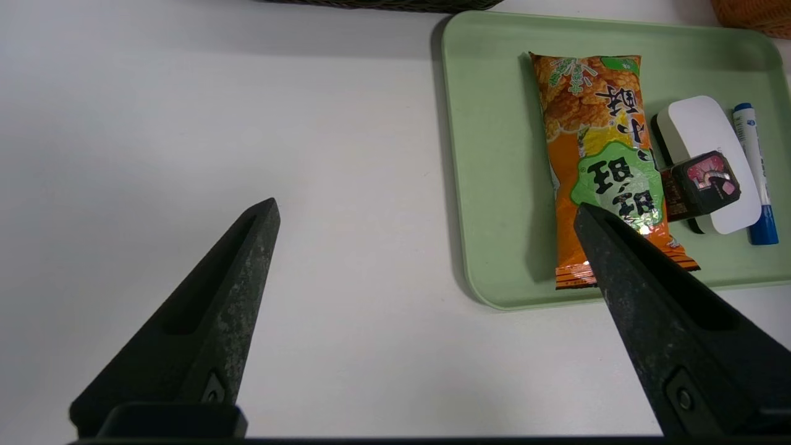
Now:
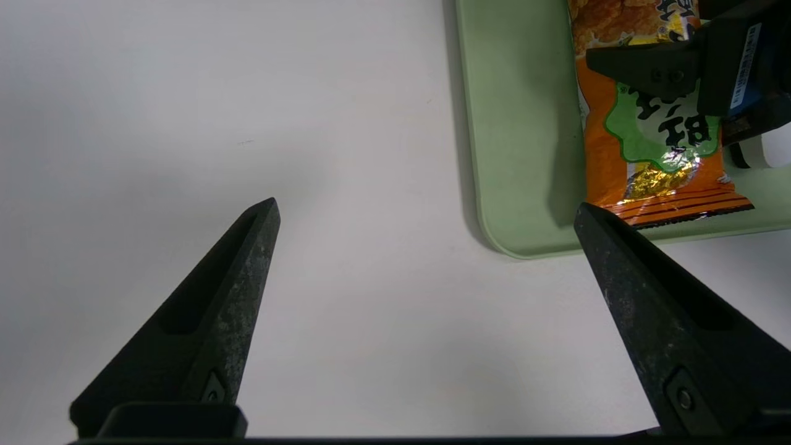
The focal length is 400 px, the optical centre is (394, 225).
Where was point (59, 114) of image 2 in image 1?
[125, 181]
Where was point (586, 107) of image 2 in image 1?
[556, 181]
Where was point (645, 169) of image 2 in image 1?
hidden
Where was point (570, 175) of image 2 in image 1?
[545, 238]
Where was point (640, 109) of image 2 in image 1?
[597, 185]
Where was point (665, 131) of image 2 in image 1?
[618, 203]
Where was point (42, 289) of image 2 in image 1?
[96, 323]
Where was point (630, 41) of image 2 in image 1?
[587, 131]
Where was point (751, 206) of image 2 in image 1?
[698, 268]
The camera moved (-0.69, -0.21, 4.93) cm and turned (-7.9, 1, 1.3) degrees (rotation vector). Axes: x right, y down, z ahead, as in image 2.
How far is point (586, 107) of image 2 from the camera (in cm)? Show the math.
In image 1: (556, 181)
Lens distortion: small
Without the rotation = (556, 181) rotated by (7.9, -1, -1.3) degrees = (550, 121)
Parallax in x = 550 - 586 = -36 px
Pixels from centre = 550 - 394 = 156 px
Depth = (focal length * move right - pixels from centre * move ahead) / parallax = (400 * (-0.69) - 156 * 4.93) / (-36) = (-276 - 769.08) / (-36) = -1045.08 / (-36) = 29.0 cm
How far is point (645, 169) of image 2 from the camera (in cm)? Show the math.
In image 1: hidden, so can't triangulate
Depth: about 25.1 cm
